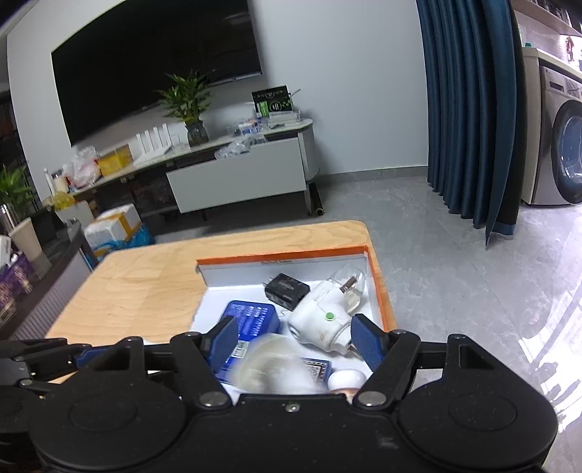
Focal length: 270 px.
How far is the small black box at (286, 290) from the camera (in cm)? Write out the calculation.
Physical span ≈ 3.7 cm
Endpoints: (279, 305), (292, 278)
Apparent span = √((292 − 279)² + (305 − 278)²) = 30 px
Distance = focal length × physical span ÷ apparent span = 270 × 3.7 ÷ 30 = 33.3 cm
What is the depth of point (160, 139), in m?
1.366
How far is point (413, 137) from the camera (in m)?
1.385
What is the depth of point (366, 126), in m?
1.384
